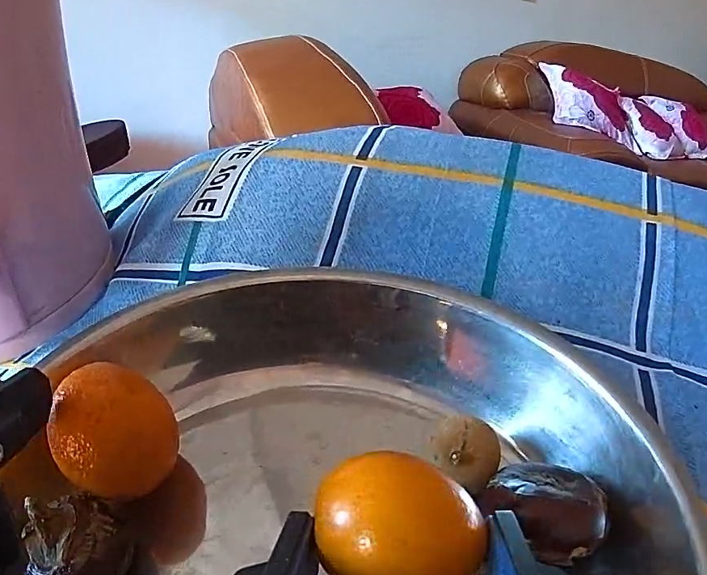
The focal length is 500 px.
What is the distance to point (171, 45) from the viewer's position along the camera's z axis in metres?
1.91

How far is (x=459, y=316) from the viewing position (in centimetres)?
17.8

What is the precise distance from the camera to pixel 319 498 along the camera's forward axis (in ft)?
0.35

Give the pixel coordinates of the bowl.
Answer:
[612,399]

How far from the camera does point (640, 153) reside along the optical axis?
1.98 meters

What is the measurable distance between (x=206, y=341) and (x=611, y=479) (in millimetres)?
154

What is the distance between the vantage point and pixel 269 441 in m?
0.17

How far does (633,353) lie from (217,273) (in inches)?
8.02

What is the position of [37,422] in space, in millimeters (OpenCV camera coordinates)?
(-89, 32, 114)

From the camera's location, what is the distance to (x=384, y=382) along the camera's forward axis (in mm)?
188

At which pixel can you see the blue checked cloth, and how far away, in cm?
(633, 260), 21.6 cm

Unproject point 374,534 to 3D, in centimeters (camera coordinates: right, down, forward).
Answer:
(0.4, 5.0, 9.3)

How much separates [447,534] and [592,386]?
0.08m

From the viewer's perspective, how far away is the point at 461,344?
6.99 inches

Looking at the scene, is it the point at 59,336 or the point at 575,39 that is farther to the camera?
the point at 575,39

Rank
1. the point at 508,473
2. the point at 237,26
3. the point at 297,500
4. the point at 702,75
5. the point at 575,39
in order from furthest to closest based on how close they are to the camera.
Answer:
the point at 702,75 > the point at 575,39 > the point at 237,26 > the point at 297,500 > the point at 508,473

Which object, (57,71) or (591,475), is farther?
(57,71)

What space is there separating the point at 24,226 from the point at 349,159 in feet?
0.57

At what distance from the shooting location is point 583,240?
0.22m
